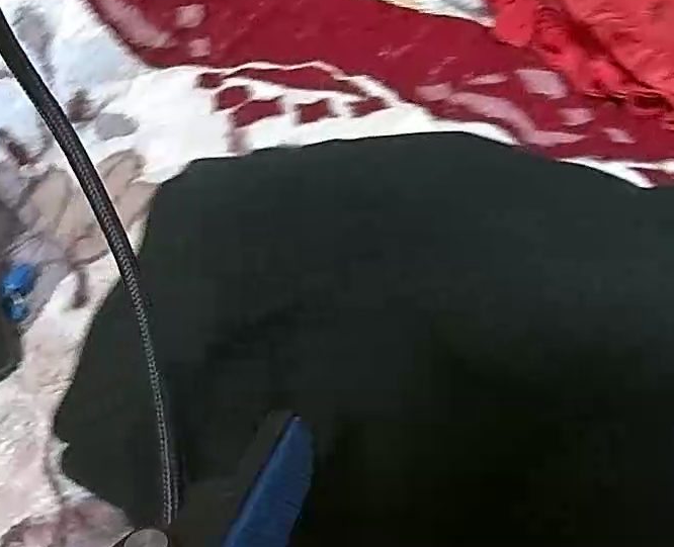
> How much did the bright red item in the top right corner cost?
Can't tell from the photo
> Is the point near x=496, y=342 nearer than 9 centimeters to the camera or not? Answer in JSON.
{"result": false}
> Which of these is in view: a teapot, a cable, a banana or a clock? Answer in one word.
cable
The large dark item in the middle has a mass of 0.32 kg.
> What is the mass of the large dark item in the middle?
0.32 kg
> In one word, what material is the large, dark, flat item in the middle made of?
fabric
